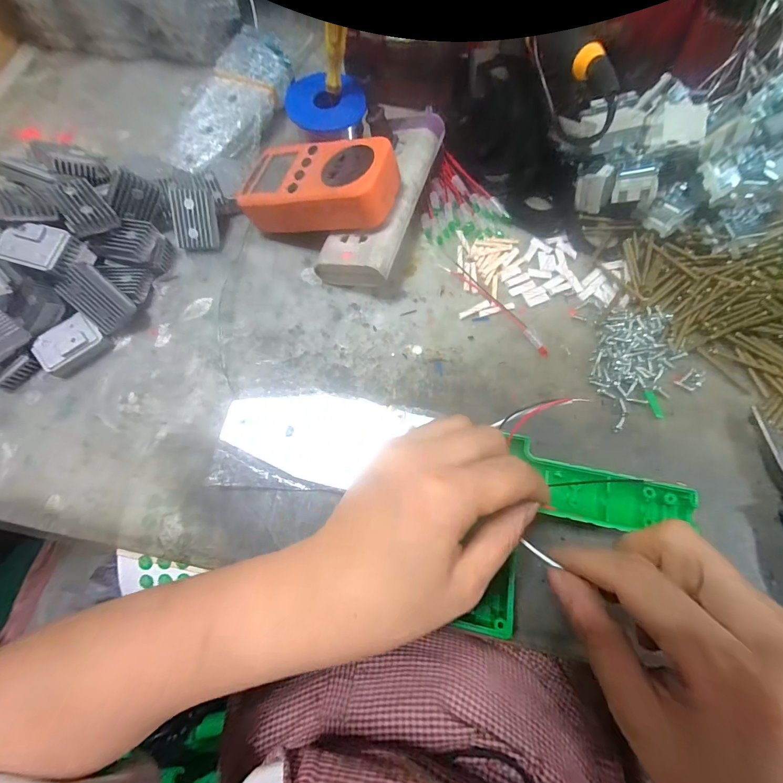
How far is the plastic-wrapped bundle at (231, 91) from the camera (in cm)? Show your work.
Edge pixels: (272, 35), (193, 173)
Physical span ~ 15.1 cm
Span in the image = sqrt((272 - 193)**2 + (173 - 35)**2) = 159 px
Focal length ~ 350 px
Depth = focal length * physical span / span in the image = 350 * 15.1 / 159 = 33.2 cm
